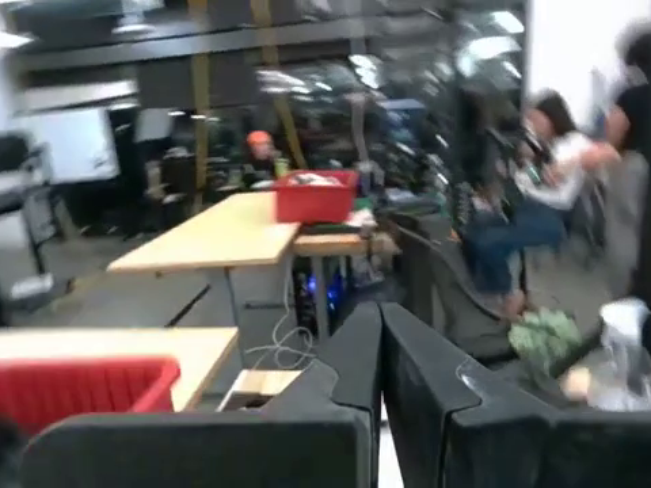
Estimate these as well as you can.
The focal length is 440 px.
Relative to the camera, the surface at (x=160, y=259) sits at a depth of 200cm.
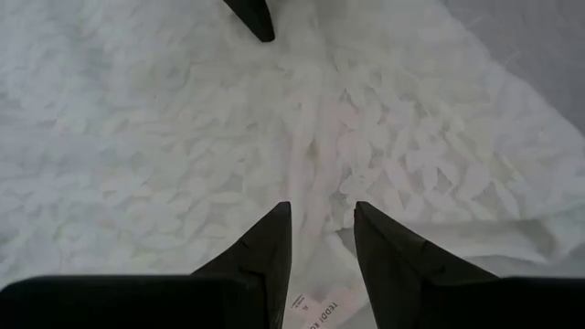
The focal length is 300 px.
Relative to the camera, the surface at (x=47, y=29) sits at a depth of 24cm.
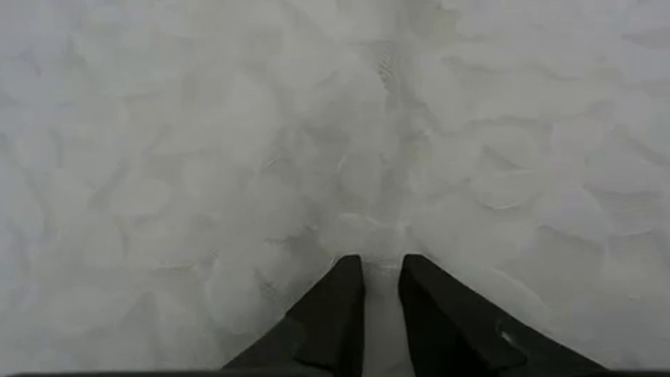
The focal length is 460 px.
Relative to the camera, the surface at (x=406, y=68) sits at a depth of 12cm.
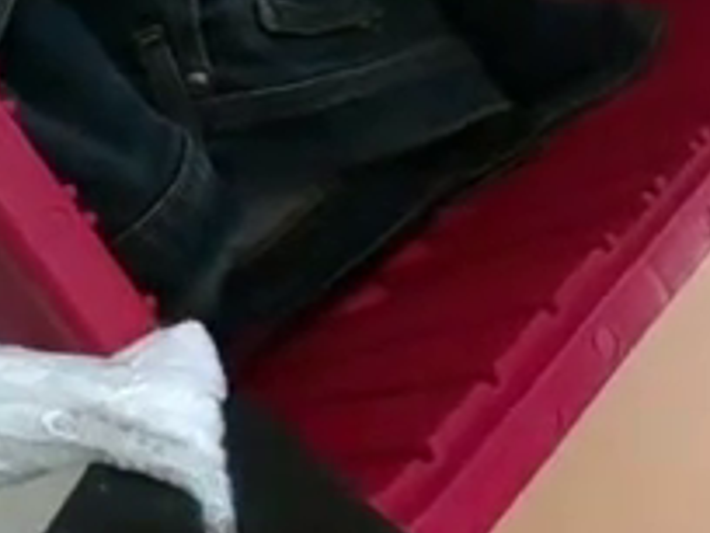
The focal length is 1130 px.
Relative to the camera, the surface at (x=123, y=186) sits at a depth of 35cm.
